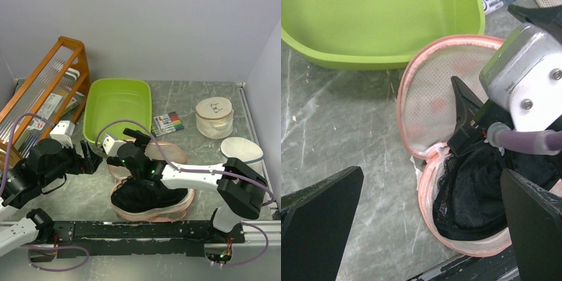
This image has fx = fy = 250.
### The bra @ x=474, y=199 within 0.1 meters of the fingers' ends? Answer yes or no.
No.

